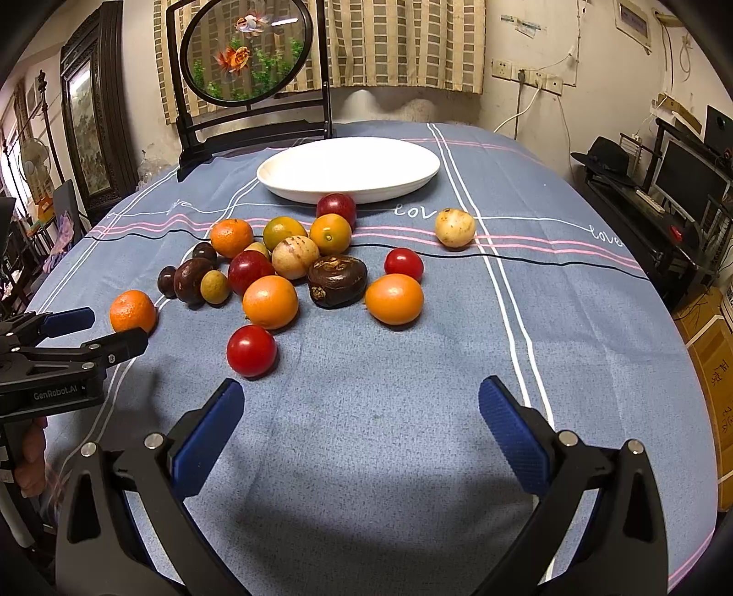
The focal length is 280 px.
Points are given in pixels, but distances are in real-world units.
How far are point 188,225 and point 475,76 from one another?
1.02m

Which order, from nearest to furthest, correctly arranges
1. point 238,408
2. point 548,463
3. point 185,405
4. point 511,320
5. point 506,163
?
point 548,463
point 238,408
point 185,405
point 511,320
point 506,163

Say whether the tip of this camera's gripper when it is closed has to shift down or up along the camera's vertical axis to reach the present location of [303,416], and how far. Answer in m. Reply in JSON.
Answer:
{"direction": "down", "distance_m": 0.030}

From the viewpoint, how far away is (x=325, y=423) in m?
0.14

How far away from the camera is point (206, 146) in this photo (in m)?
0.52

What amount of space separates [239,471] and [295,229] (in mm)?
195

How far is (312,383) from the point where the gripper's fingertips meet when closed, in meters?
0.05

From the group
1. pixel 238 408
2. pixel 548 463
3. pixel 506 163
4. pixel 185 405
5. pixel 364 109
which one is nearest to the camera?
pixel 548 463

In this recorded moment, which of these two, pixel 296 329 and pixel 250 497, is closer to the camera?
pixel 250 497

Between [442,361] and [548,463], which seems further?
[442,361]

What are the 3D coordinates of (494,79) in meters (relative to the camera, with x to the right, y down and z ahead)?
(0.532, -0.891, 0.787)

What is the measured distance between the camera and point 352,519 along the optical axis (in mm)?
107

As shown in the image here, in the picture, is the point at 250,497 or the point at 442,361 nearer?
the point at 250,497

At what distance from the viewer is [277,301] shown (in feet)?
0.59

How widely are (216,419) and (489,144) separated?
60.1cm

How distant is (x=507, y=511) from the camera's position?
0.10 meters

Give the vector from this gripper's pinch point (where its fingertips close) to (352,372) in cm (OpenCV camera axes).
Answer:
(-0.8, 0.8, 3.9)

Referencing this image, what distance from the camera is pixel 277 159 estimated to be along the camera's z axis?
39.2cm

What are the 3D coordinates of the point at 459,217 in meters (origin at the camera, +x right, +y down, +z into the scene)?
(0.087, -0.074, 0.237)

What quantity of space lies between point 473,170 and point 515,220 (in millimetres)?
145

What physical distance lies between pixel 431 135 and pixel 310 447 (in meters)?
0.58

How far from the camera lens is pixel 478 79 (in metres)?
0.71

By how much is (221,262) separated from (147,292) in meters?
0.09

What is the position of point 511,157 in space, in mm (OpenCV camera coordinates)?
(277, -266, 425)

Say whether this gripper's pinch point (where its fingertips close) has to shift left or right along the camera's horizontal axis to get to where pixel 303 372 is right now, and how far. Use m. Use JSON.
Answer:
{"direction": "left", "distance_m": 0.038}

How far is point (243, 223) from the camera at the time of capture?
0.25 m

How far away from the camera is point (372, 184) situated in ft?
1.16
